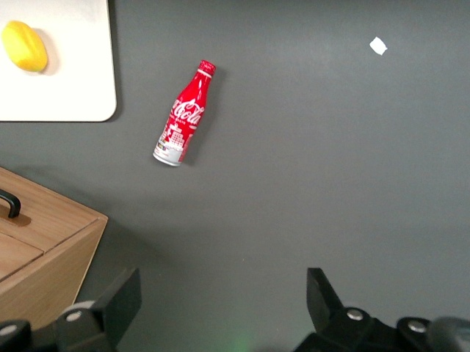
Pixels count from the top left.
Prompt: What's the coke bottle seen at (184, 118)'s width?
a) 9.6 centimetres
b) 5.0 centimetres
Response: b

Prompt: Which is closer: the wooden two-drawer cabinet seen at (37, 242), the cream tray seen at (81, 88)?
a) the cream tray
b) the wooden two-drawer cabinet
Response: b

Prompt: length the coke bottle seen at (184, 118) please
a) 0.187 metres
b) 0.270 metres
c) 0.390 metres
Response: a

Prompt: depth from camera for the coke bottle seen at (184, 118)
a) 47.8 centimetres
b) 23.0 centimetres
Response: a

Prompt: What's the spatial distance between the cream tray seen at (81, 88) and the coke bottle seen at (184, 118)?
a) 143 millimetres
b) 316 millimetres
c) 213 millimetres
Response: c

